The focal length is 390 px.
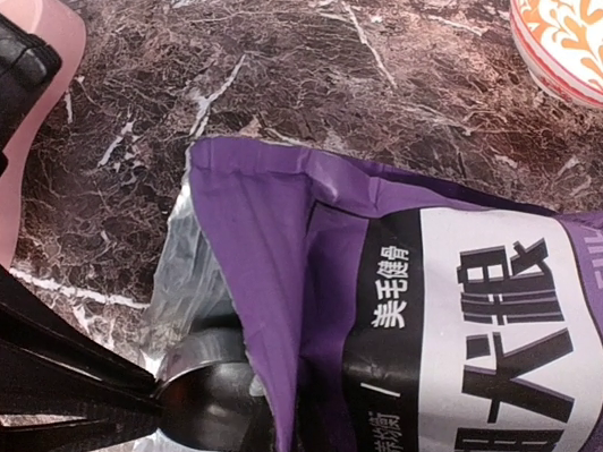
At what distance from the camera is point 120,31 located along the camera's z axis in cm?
27.4

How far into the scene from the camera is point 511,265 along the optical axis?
0.301 feet

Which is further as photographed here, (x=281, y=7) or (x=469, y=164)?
(x=281, y=7)

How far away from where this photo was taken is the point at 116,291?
0.221 metres

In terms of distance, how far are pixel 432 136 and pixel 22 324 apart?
9.03 inches

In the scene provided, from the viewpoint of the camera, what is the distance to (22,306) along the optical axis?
0.100 m

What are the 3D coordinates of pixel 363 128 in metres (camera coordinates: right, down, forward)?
(0.038, -0.060, 0.232)

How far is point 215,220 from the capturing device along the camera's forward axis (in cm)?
9.3

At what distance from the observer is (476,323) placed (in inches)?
3.25

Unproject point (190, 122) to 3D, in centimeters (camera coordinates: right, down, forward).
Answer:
(-7.3, -6.8, 24.4)

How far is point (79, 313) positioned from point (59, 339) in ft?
0.440

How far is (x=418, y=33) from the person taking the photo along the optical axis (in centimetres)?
24.7

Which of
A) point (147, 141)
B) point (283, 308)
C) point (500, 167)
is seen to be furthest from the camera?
point (147, 141)

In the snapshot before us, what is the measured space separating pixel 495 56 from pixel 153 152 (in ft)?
0.820

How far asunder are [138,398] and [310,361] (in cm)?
6.9

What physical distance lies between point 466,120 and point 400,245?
160 millimetres

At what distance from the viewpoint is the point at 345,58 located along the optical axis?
0.807ft

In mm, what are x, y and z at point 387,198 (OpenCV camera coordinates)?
(28, -9, 126)

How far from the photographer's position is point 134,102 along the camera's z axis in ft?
0.831

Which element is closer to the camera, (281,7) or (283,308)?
(283,308)

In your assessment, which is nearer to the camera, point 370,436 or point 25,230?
point 370,436

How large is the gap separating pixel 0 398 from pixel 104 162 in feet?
0.650

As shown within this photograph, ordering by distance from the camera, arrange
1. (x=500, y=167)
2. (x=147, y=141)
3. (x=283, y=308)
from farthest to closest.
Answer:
(x=147, y=141) → (x=500, y=167) → (x=283, y=308)
